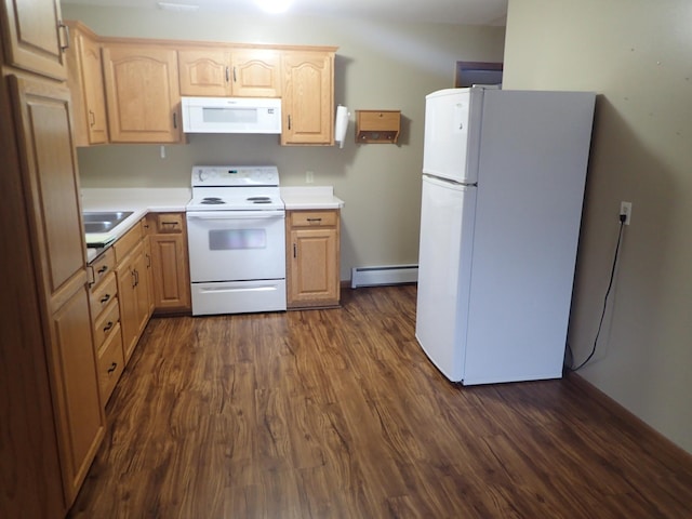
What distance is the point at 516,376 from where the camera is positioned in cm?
298

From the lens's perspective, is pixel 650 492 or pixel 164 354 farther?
pixel 164 354

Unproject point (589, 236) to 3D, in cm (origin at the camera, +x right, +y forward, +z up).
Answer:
(136, 284, 13)

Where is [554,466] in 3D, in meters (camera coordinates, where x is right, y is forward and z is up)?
(0.92, 2.23, -0.91)

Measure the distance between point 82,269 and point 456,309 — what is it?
6.13 ft

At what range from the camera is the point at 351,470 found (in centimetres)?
221

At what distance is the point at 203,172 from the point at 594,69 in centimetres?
297

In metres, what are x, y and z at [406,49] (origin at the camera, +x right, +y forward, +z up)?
(0.53, 4.49, 1.86)

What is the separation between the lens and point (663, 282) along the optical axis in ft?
7.70

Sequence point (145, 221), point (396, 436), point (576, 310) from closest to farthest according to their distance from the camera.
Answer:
1. point (396, 436)
2. point (576, 310)
3. point (145, 221)

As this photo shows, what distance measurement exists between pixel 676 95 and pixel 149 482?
2807 millimetres

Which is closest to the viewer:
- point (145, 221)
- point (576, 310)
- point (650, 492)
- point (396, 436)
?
point (650, 492)

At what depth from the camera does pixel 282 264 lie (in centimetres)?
404

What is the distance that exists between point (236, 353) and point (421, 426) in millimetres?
1393

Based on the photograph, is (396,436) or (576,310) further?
(576,310)

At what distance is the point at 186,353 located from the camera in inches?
132

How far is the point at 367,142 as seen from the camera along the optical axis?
458 centimetres

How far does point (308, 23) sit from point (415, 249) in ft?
7.28

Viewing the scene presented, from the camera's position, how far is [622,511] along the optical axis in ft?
6.45

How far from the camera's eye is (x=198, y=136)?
4.25 m

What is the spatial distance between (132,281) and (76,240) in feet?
4.31

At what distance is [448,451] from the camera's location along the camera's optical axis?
234cm
